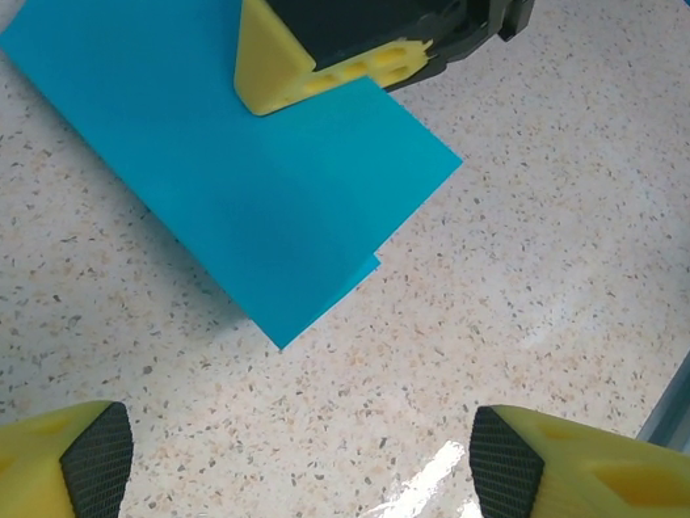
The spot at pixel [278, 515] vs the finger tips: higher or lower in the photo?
lower
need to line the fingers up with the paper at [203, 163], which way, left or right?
left
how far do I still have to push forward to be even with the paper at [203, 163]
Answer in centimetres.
11.3
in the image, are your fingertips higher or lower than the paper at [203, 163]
lower
